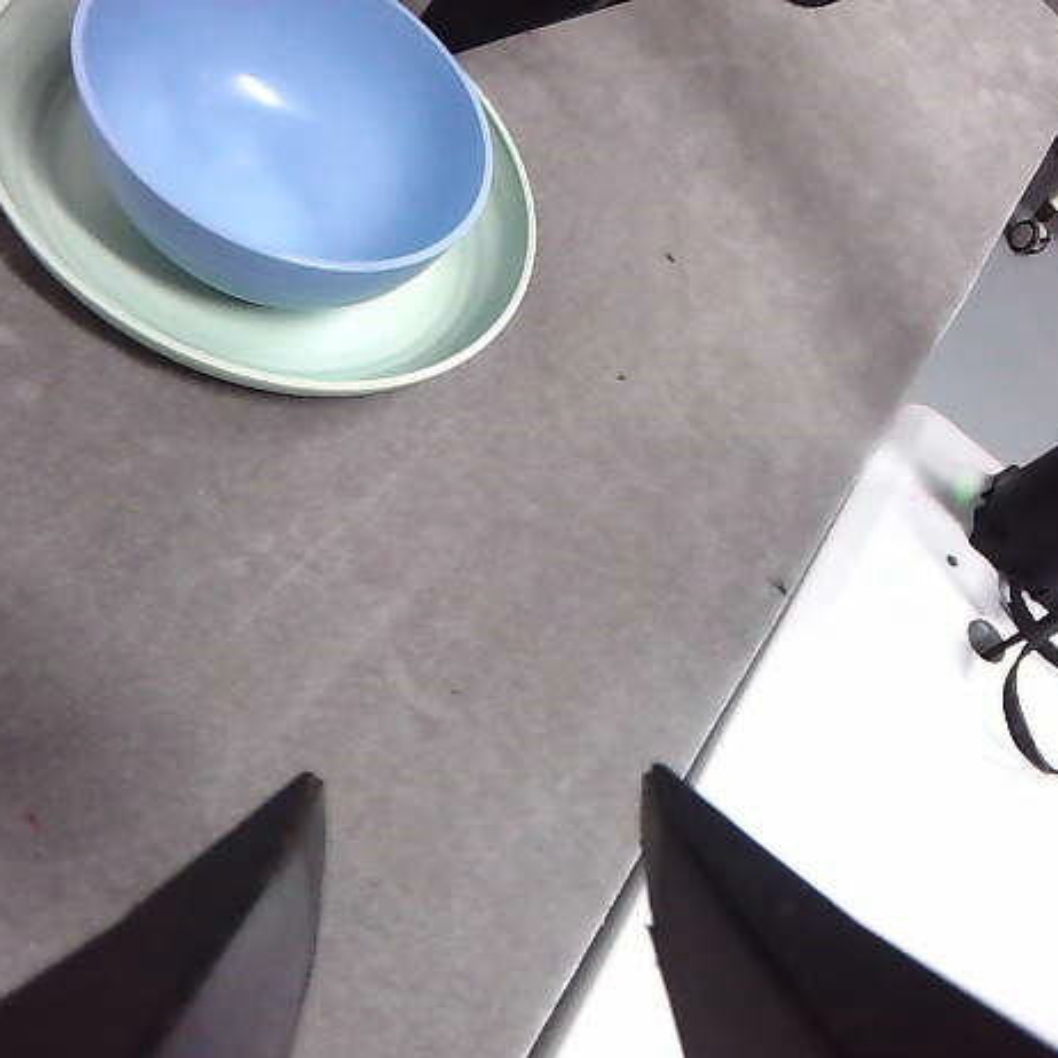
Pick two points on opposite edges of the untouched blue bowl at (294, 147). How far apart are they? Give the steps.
Actual size ≈ 13.4 cm
Opposite edges: (99, 154), (491, 154)
Size in the image = 491 - 99 = 392 px
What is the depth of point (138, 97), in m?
0.369
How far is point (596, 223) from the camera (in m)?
0.467
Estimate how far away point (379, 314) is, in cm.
38.7
